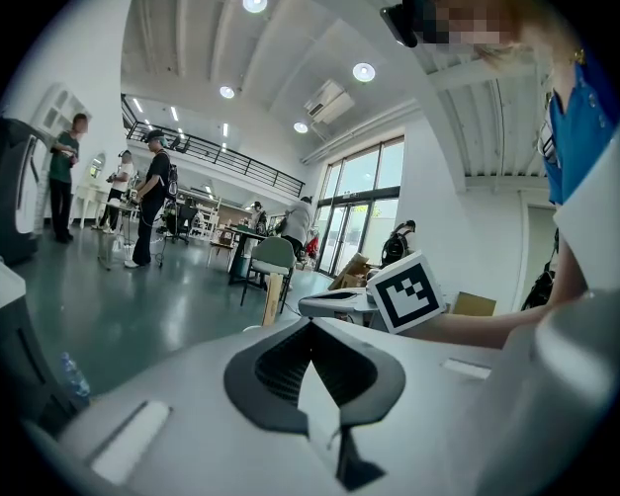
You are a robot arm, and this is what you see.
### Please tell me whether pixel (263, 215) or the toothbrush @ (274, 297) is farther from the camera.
pixel (263, 215)

